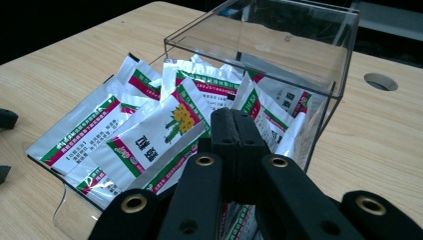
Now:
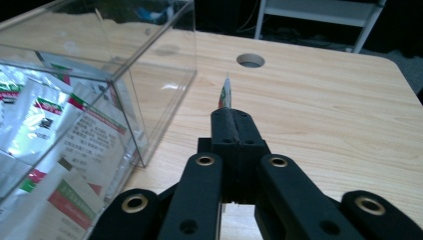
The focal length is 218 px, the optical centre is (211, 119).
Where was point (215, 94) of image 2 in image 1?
[349, 113]
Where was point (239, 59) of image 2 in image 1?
[366, 78]
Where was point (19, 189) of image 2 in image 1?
hidden
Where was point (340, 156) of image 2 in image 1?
out of view
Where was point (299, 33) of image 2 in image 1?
[383, 50]
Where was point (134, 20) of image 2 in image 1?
[279, 25]
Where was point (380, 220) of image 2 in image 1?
on the gripper
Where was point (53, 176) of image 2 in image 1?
hidden
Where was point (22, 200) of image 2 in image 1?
hidden
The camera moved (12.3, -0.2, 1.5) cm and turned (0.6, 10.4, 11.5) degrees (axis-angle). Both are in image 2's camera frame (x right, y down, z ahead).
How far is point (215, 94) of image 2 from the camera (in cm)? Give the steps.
Match in image 1: (349, 113)
Lens distortion: small
Corrected for the turn = (349, 113) rotated by (-0.6, -10.4, -11.5) degrees = (296, 94)
Parallax in x = 296 - 215 = 81 px
Pixels from centre = 296 - 211 = 85 px
Depth = (focal length * move right - pixels from centre * move ahead) / parallax = (218 * 12.3 - 85 * 1.5) / 81 = (2681.4 - 127.5) / 81 = 2553.9 / 81 = 31.5 cm
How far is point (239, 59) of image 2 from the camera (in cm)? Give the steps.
Match in image 1: (366, 78)
Lens distortion: small
Corrected for the turn = (366, 78) rotated by (-0.6, -10.4, -11.5) degrees = (303, 61)
Parallax in x = 303 - 239 = 64 px
Pixels from centre = 303 - 211 = 92 px
Depth = (focal length * move right - pixels from centre * move ahead) / parallax = (218 * 12.3 - 92 * 1.5) / 64 = (2681.4 - 138) / 64 = 2543.4 / 64 = 39.7 cm
